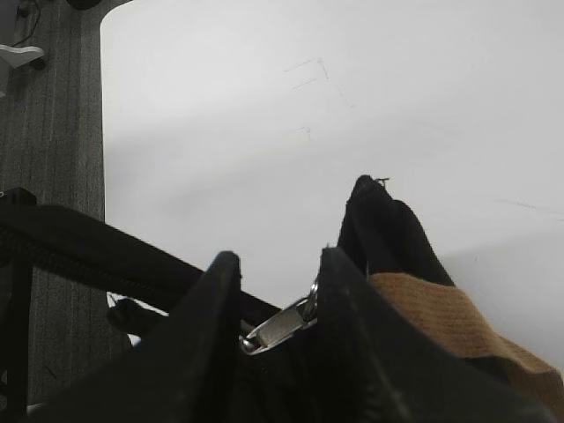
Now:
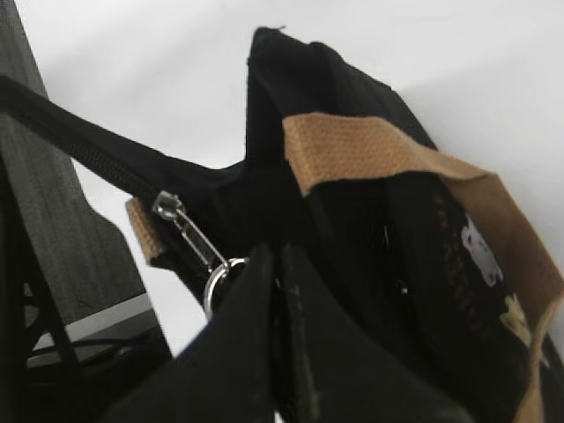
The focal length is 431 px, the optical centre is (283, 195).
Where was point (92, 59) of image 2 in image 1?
[159, 149]
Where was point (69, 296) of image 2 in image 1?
[37, 357]
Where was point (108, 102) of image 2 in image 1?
[162, 197]
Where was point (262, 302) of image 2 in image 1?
on the gripper
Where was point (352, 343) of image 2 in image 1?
on the gripper
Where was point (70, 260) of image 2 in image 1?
[52, 318]
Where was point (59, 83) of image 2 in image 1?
[118, 163]
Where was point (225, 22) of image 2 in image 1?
[305, 152]
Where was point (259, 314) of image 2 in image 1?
on the gripper
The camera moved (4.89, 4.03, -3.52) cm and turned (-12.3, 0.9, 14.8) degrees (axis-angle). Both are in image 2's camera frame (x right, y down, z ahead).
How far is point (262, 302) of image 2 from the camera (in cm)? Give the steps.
In image 1: it moves with the camera, so can't triangulate
Depth by eye ≈ 8.9 cm
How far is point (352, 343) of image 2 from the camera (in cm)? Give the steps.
In image 1: it moves with the camera, so can't triangulate
Depth by eye ≈ 7.5 cm
